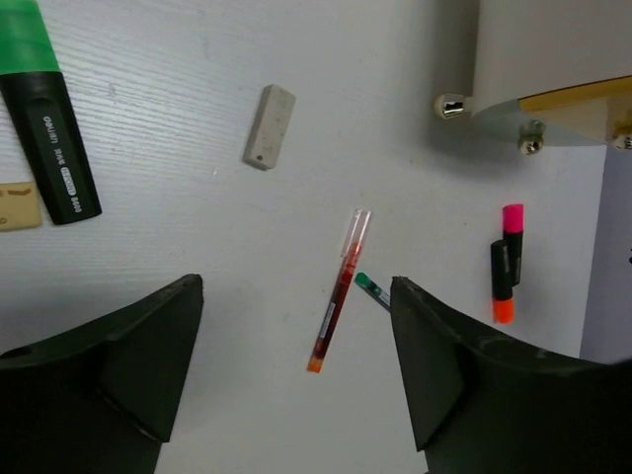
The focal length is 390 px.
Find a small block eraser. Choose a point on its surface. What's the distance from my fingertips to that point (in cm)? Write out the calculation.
Where the fingertips would meet: pixel (294, 284), depth ≈ 14.9 cm
Small block eraser: pixel (273, 116), depth ≈ 26.3 cm
Ahead = object depth - fingertip depth = 26.3 - 14.9 = 11.4 cm
Right of the fingertips ≈ -1.9 cm
Down from the fingertips ≈ -10.2 cm
Distance = √(ahead² + right² + down²) = √(11.4² + (-1.9)² + (-10.2)²) = 15.4 cm
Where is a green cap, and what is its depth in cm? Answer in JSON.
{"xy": [25, 43], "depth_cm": 17.6}
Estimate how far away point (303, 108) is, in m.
0.288
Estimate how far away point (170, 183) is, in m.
0.237
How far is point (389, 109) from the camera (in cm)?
34.1
